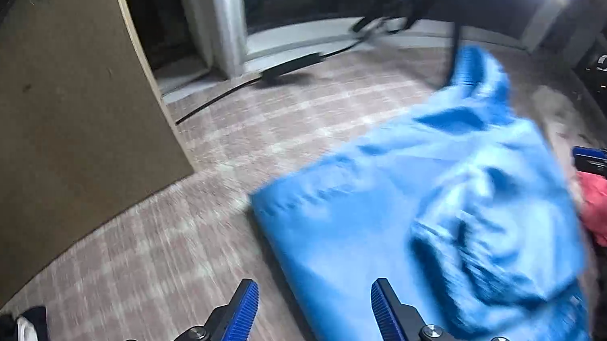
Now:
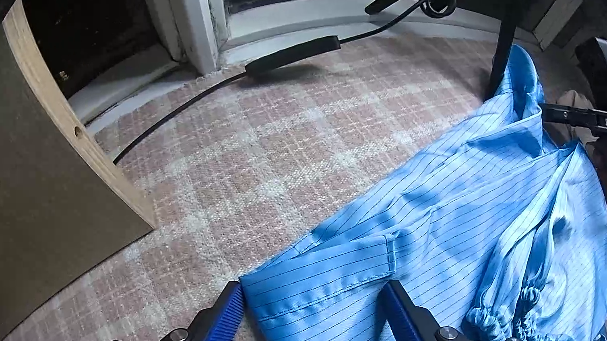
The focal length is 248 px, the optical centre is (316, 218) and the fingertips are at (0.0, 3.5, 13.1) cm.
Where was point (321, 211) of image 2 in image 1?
[305, 162]
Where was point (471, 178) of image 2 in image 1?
[414, 141]
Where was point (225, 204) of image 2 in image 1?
[244, 157]
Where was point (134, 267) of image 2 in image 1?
[176, 196]
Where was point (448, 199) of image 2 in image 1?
[394, 152]
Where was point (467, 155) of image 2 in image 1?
[413, 127]
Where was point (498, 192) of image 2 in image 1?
[439, 151]
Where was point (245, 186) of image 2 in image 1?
[257, 147]
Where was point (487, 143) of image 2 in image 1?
[431, 120]
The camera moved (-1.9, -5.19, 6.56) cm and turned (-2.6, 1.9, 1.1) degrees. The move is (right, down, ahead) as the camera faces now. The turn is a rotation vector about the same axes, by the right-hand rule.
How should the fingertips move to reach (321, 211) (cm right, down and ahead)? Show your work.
In image 1: (305, 162)
Lens distortion: small
Without the rotation = (305, 162) rotated by (2.6, -1.9, -1.1) degrees = (295, 150)
Parallax in y = 150 - 211 = -61 px
Pixels from centre = 150 - 218 = -68 px
Depth = (focal length * move down - pixels from centre * move ahead) / parallax = (248 * (-5.19) - (-68) * 6.56) / (-61) = (-1287.12 - (-446.08)) / (-61) = -841.04 / (-61) = 13.8 cm
Right of the camera = (x - centre x) * depth / focal length = (321 - 316) * 13.8 / 248 = 0.3 cm
Down from the camera = (y - centre y) * depth / focal length = (211 - 218) * 13.8 / 248 = -0.4 cm
From the fingertips = (right, down, depth) - fingertips = (0.3, -0.4, 13.8) - (0.0, 3.5, 13.1) = (0.3, -3.9, 0.7) cm
Between the fingers? no
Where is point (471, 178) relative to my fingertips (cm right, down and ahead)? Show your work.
In image 1: (414, 141)
Lens distortion: too large to triangulate
Estimated depth ≈ 13.5 cm
Right of the camera ≈ 9.9 cm
Down from the camera ≈ -2.6 cm
From the fingertips = (right, down, depth) - fingertips = (9.9, -2.6, 13.5) - (0.0, 3.5, 13.1) = (9.9, -6.1, 0.4) cm
Between the fingers? no
